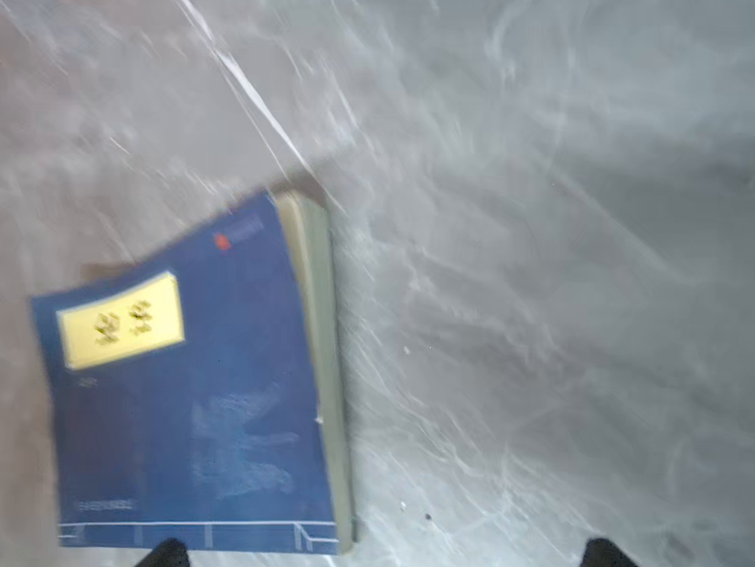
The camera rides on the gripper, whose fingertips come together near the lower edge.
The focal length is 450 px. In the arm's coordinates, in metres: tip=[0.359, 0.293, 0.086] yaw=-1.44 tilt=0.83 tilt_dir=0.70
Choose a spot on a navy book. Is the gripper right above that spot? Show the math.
Navy book: pixel (178, 356)
Where the gripper would land: (477, 504)
Gap right in the picture ≈ -0.136 m
Gap up in the picture ≈ 0.052 m
Picture right, in the arm's axes = (cos(yaw), sin(yaw)) = (cos(-1.44), sin(-1.44)) = (0.130, -0.991)
Picture up, in the arm's axes = (-sin(yaw), cos(yaw)) = (0.991, 0.130)
Move = gap right × picture right + gap up × picture up = -0.136 × (0.130, -0.991) + 0.052 × (0.991, 0.130) = (0.034, 0.142) m
Goal = tip + move = (0.359, 0.293) + (0.034, 0.142) = (0.393, 0.435) m
Length of the move = √(0.034² + 0.142²) = 0.146 m
Lined up (within 0.02 m)? 0.146 ≥ 0.02, so no
